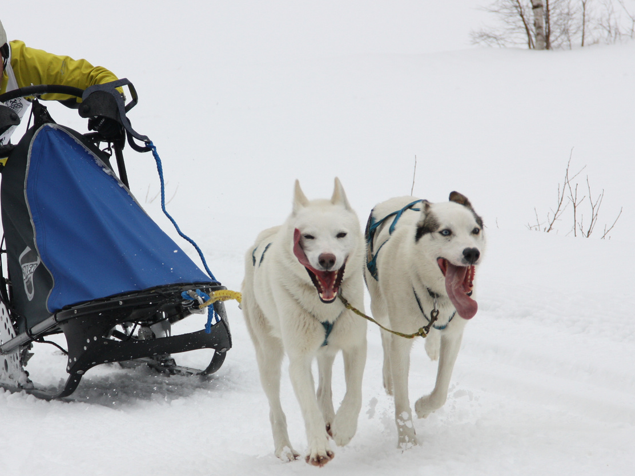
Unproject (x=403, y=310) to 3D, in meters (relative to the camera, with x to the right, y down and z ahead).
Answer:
(0.37, 0.31, 2.93)

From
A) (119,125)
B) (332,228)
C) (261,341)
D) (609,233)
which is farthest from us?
(609,233)

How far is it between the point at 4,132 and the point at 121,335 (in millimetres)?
1234

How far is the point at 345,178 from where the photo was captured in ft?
37.2

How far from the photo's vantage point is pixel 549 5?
21.4 metres

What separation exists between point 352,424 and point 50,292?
5.34 feet

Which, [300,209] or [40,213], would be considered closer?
[300,209]

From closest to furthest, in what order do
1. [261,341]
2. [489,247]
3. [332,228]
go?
[332,228], [261,341], [489,247]

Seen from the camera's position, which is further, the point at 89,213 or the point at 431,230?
the point at 89,213

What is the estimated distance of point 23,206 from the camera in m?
3.47

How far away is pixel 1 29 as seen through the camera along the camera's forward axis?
11.6 feet

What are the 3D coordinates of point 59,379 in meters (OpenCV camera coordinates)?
(-1.55, 0.86, 3.94)

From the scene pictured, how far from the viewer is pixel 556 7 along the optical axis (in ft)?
70.2

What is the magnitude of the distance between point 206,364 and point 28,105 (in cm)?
196

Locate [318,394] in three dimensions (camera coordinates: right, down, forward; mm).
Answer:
(7, 724, 3115)

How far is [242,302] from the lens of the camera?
3187 millimetres

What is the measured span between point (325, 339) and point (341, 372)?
1.37 m

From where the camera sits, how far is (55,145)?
3.55m

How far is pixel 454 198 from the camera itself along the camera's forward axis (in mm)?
3031

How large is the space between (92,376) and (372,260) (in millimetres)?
1956

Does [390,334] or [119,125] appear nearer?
[390,334]

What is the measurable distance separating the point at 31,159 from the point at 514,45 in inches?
859

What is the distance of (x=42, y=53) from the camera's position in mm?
3924
